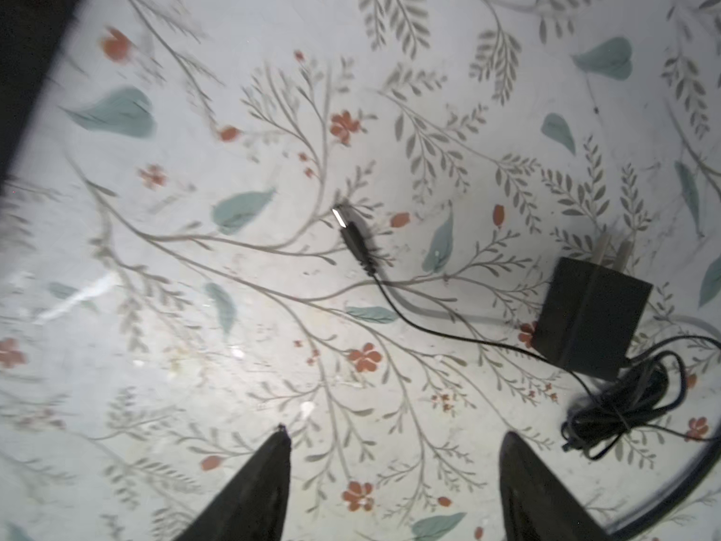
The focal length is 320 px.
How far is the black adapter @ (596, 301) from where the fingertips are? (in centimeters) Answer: I'd put it at 11.4 cm.
